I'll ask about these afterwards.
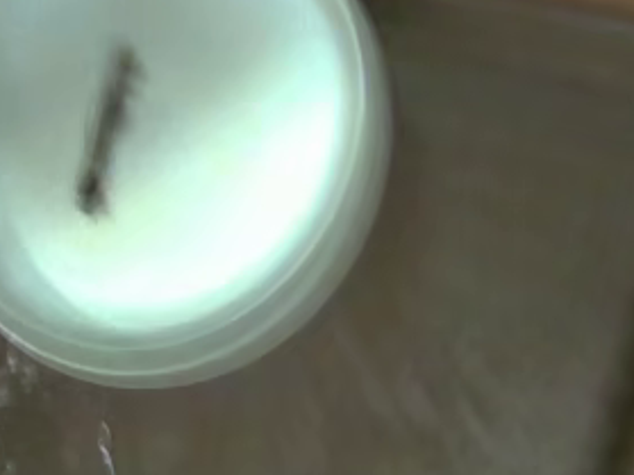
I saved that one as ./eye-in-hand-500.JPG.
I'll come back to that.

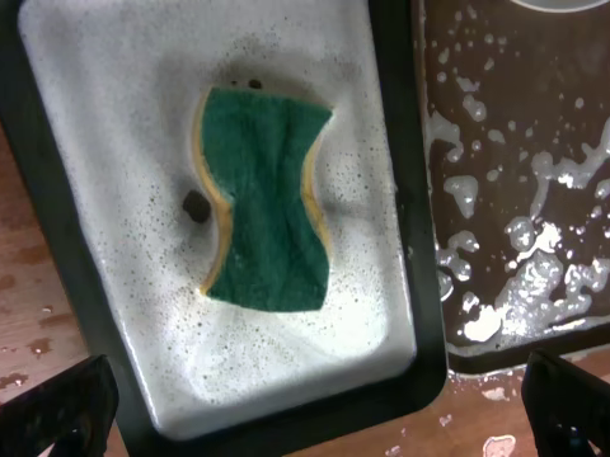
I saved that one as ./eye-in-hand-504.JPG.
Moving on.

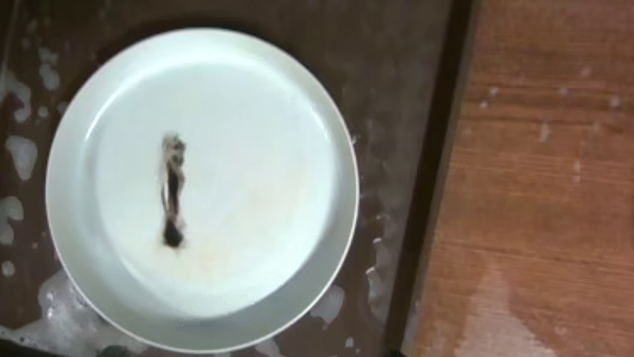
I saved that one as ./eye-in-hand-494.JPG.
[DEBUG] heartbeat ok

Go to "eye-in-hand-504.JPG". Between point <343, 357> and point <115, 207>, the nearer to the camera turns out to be point <115, 207>.
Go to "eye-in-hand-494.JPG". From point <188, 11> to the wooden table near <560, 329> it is 28.4 cm.
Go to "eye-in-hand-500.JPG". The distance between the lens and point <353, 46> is 30.1 cm.
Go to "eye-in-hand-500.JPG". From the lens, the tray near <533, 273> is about 27.6 cm away.
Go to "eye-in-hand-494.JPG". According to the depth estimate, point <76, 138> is 33.6 cm from the camera.
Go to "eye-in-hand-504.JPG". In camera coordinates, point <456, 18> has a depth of 24.3 cm.
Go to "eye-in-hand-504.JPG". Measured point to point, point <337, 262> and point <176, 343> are 11.0 cm apart.
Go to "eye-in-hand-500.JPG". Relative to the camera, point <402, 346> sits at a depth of 28.0 cm.
